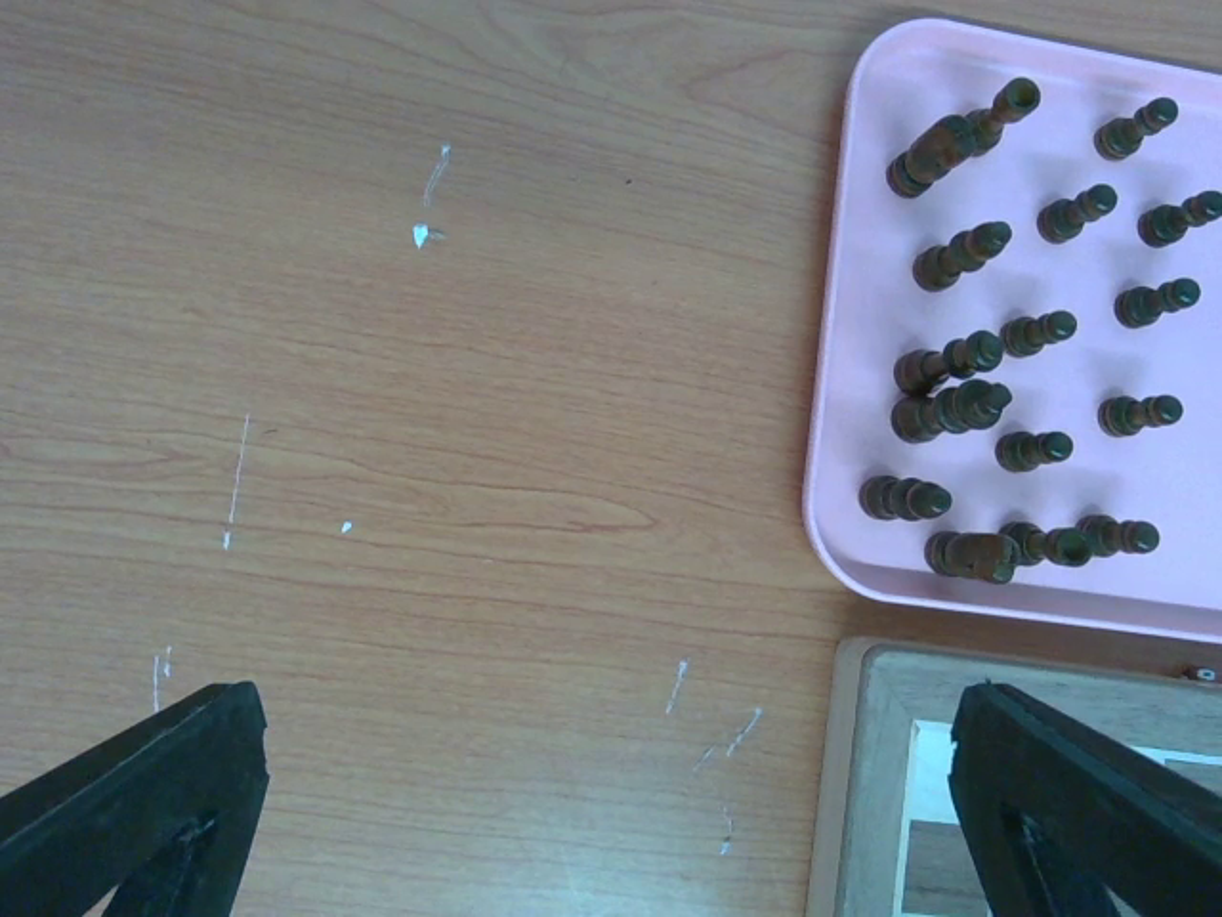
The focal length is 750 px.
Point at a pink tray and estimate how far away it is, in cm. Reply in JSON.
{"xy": [930, 67], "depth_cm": 28.8}
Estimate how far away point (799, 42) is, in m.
0.287
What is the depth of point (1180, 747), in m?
0.261
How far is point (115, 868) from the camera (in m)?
0.067
